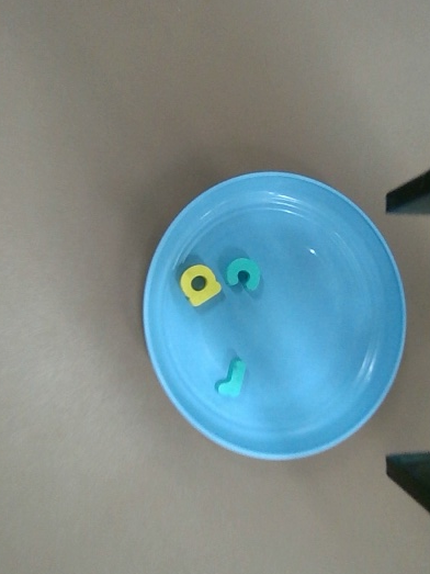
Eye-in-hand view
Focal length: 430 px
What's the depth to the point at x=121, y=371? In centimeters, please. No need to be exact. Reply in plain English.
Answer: Depth: 28 cm.
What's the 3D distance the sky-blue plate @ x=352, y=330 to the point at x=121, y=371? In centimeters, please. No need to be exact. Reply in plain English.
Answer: Close to 17 cm.
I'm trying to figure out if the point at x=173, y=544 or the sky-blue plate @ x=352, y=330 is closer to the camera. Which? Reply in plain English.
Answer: It looks like the point at x=173, y=544 is nearer.
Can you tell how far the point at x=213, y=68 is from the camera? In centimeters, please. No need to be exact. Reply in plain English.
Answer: Looks like 32 cm.
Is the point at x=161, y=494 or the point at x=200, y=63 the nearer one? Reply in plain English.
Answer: The point at x=161, y=494 is the nearer one.
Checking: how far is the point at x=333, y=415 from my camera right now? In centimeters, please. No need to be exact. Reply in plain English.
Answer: About 30 cm from the camera.
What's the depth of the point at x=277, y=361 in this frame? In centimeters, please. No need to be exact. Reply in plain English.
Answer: Estimated at 30 cm.
